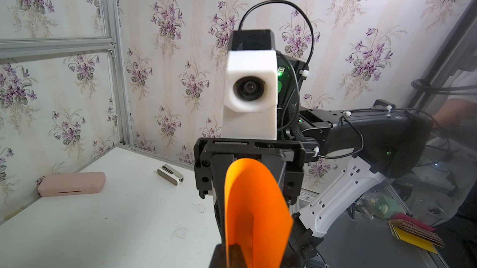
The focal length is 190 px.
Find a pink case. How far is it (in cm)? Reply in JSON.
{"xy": [84, 183], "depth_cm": 60.0}
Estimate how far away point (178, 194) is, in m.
0.67
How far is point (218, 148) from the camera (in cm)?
17.0
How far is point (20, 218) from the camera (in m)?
0.50
